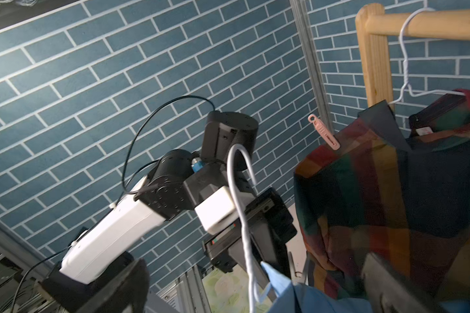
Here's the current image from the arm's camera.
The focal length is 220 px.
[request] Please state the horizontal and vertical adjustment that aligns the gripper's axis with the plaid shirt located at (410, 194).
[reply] 0.267 m to the right, then 0.159 m down
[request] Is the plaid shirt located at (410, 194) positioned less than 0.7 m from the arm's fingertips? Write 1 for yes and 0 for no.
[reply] 1
